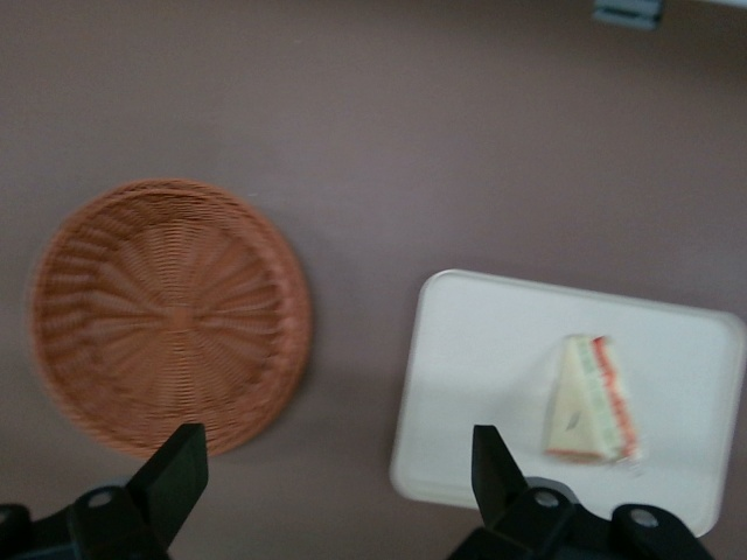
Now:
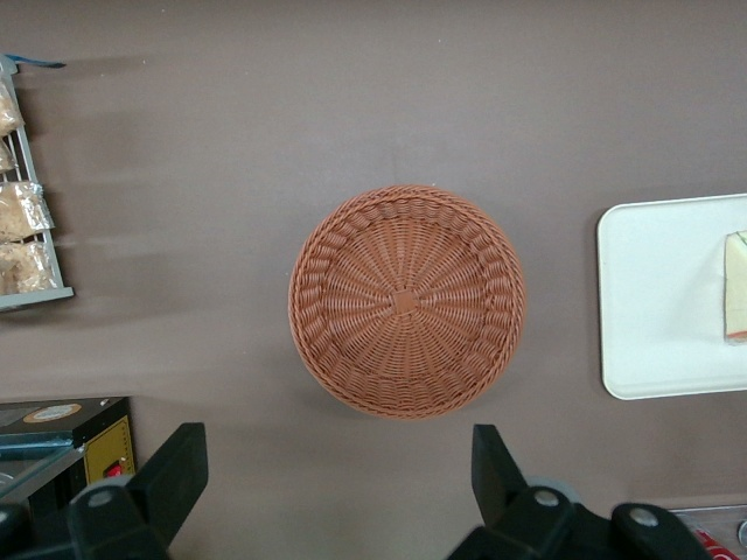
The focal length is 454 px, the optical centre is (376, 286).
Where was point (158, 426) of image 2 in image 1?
out of view
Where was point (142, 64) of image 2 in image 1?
out of view
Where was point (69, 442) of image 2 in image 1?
out of view
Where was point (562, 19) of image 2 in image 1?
[434, 52]
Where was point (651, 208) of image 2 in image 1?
[490, 282]
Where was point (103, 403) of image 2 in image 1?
out of view
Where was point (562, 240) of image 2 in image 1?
[382, 294]
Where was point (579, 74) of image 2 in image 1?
[441, 115]
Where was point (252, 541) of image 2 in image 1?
out of view
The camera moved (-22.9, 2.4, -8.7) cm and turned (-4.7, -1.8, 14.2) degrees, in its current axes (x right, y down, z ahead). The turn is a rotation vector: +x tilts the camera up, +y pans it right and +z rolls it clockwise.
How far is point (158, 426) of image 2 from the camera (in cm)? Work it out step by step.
In image 1: out of view, so can't triangulate
Depth by eye ≈ 64.0 cm
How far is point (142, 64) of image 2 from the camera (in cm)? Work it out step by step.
In image 1: out of view, so can't triangulate
Depth by eye ≈ 59.0 cm
